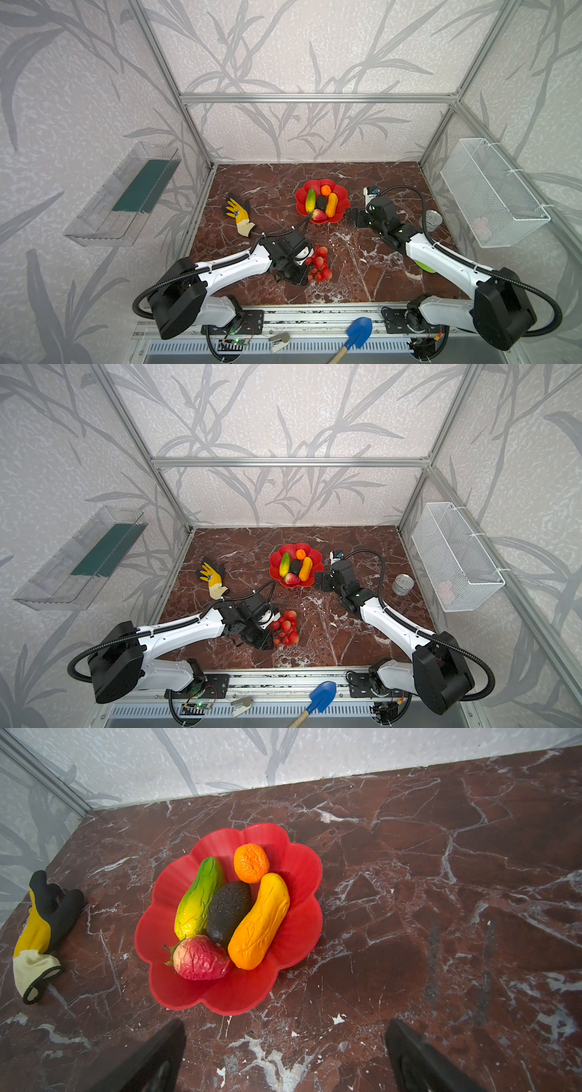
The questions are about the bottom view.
image from the wrist: is it up or down to get on the small orange at 251,863
1. up
2. down
-> 1. up
Relative to the hand, does the dark avocado at 228,912 fall on the left or right?
1. left
2. right
-> 1. left
What is the distance between the camera and the red-pink peach at 200,957?
1. 23.5 cm
2. 69.1 cm
3. 40.3 cm
-> 1. 23.5 cm
How far is the yellow-orange fruit at 260,923 laterally from where the fingertips are?
1. 2.6 cm to the left
2. 2.6 cm to the right
-> 1. 2.6 cm to the left
